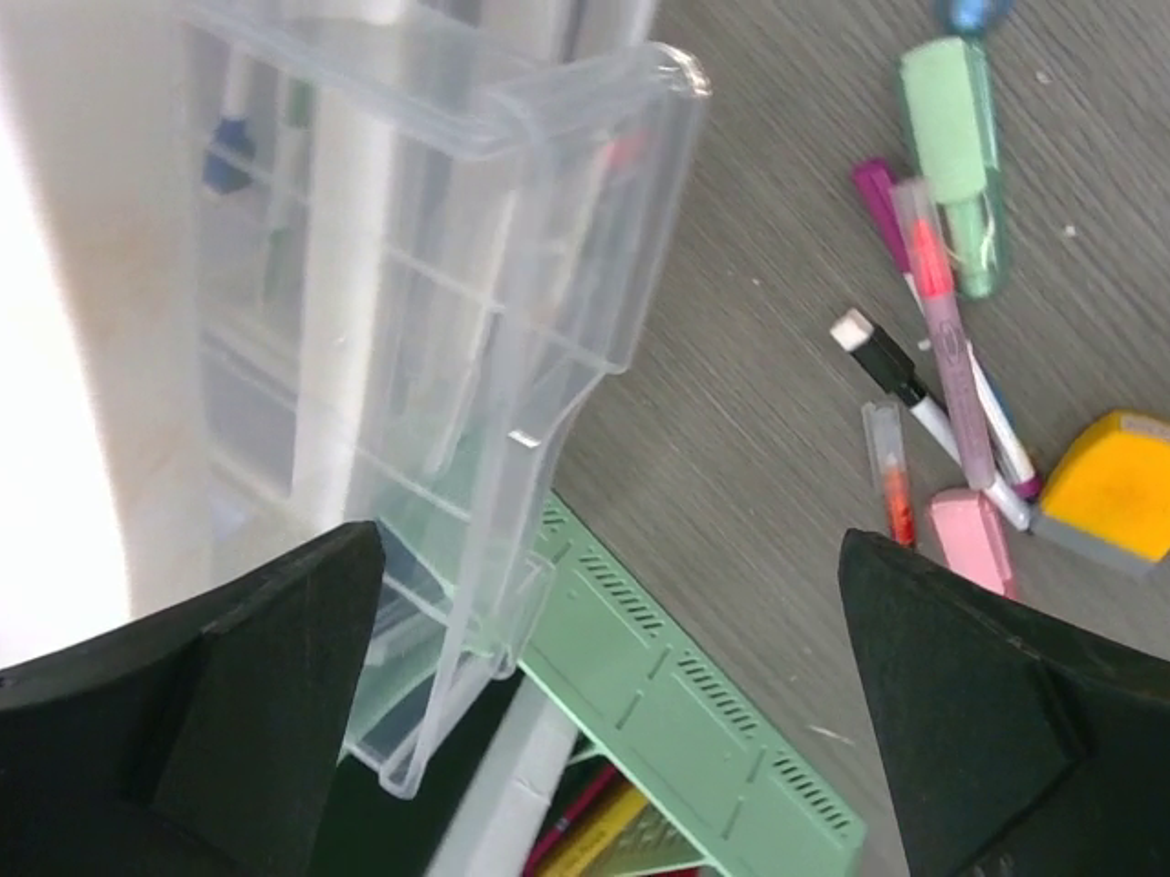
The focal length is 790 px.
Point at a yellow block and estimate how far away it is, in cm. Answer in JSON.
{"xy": [1130, 483], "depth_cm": 27.2}
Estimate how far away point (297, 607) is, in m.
0.110
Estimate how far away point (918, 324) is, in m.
0.301
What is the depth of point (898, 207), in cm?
26.4
